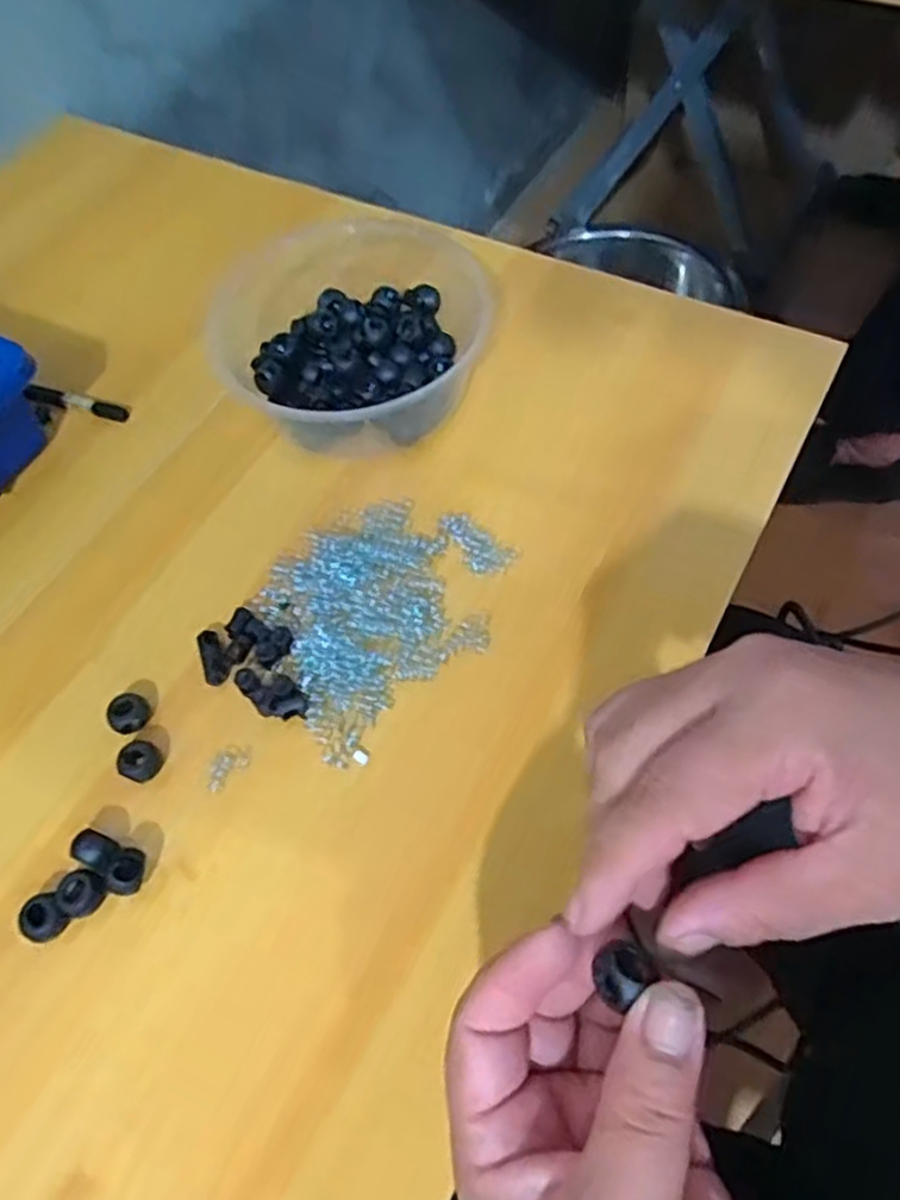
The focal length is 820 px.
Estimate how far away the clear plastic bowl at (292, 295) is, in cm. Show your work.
Edge pixels: (205, 331), (491, 331)
Real size ≈ 15.4 cm
Size in pixels = 491 - 205 = 286 px
Distance = focal length · real size / size in pixels = 820 · 15.4 / 286 = 44.2 cm
